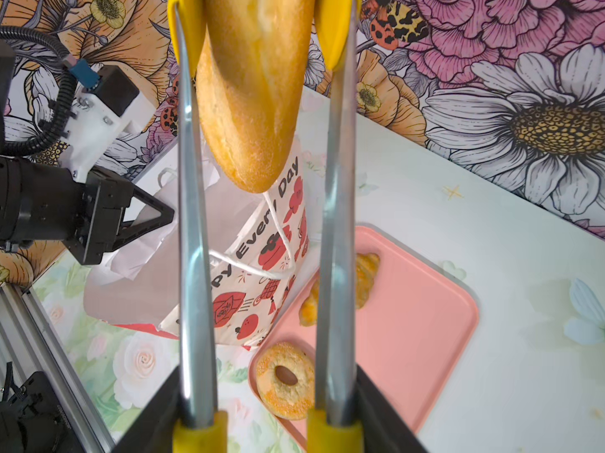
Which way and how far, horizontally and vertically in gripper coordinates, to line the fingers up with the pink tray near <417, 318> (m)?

0.220 meters right, then 0.226 meters down

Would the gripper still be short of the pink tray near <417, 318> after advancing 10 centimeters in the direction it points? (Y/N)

Y

